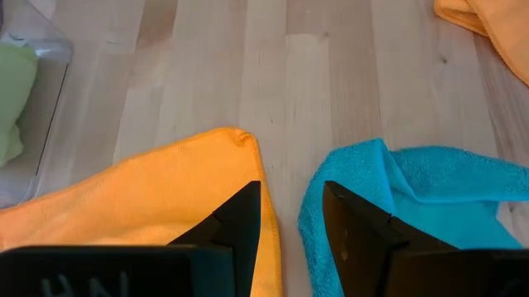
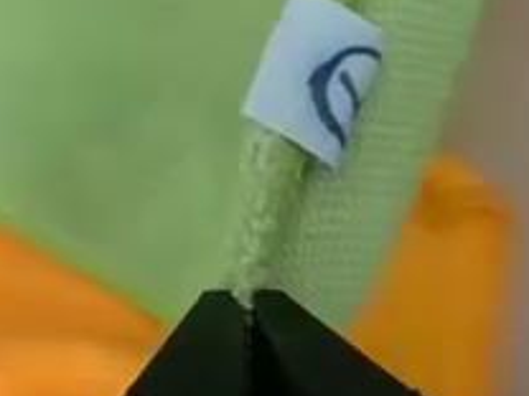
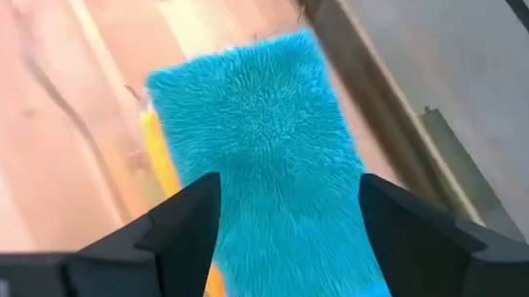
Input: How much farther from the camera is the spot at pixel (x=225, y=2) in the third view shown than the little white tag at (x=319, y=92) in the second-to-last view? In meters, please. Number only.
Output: 0.109
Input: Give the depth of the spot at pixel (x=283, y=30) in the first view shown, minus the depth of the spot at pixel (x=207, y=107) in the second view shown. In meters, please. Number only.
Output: 0.064
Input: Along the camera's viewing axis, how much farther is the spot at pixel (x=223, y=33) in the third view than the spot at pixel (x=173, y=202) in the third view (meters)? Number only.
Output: 0.147
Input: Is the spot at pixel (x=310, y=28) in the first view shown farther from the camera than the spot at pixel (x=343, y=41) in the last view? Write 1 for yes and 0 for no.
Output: 1
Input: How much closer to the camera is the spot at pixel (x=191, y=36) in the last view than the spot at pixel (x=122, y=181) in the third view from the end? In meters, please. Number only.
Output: 0.052
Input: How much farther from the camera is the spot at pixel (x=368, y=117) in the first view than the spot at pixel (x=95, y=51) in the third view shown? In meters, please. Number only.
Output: 0.040
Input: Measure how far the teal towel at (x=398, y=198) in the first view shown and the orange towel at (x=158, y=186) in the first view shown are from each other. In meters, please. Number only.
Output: 0.226
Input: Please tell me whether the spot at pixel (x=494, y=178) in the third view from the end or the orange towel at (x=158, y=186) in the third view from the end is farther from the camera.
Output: orange towel at (x=158, y=186) in the third view from the end
